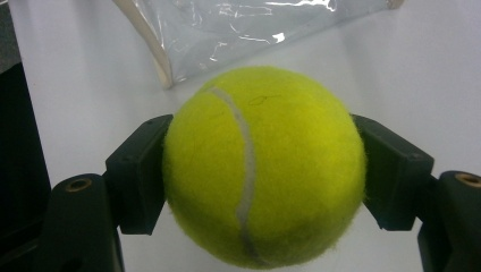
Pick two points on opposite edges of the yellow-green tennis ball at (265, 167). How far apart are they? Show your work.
Actual size ≈ 6.5 cm
Endpoints: (163, 167), (364, 167)
Size in the image = 364 − 163 = 201 px
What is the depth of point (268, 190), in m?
0.065
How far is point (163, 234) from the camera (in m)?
0.246
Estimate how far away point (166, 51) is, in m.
0.262
